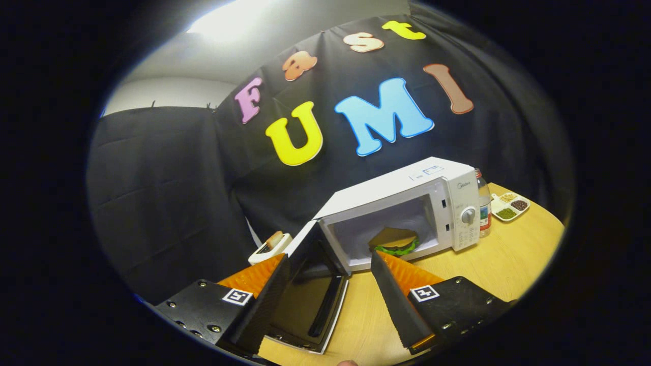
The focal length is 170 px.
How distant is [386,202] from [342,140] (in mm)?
464

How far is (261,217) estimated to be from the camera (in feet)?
3.129

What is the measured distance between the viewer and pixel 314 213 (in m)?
0.834

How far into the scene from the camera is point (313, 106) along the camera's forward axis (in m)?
0.702

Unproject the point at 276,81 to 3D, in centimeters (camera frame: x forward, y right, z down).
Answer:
(74.7, -31.8, -74.0)

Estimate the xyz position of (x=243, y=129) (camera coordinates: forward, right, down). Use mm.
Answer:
(897, -554, -443)

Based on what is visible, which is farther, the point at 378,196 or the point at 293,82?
the point at 293,82

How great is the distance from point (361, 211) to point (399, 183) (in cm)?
12.6

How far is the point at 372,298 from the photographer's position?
0.301 metres

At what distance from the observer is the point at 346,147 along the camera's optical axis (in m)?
0.693

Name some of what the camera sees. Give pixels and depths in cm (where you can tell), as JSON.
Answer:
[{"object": "white microwave", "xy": [443, 203], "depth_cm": 29.2}, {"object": "burger", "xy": [393, 240], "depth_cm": 36.3}, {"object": "wooden table", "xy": [488, 270]}, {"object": "bottle", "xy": [484, 203]}]

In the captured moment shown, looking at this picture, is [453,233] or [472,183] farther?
[453,233]

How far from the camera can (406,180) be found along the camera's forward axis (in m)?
0.369

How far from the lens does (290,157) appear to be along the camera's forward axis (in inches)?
31.78

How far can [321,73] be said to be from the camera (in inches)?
25.09

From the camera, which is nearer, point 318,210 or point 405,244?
point 405,244

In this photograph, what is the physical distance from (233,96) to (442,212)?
141.3 centimetres

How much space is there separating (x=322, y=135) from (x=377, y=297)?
0.720 m
